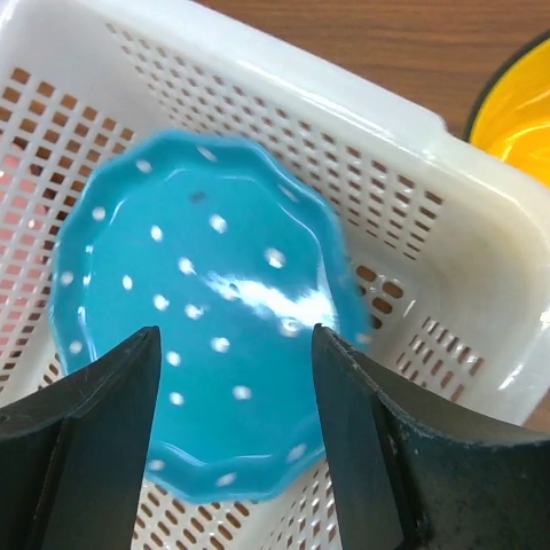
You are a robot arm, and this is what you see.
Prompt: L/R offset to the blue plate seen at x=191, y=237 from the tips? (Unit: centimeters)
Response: Left: 2.4 centimetres.

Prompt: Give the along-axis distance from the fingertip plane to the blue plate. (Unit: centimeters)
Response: 9.1 centimetres.

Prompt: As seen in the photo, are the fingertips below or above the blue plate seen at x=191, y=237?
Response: Below.

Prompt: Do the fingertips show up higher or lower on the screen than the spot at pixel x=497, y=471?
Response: Higher.

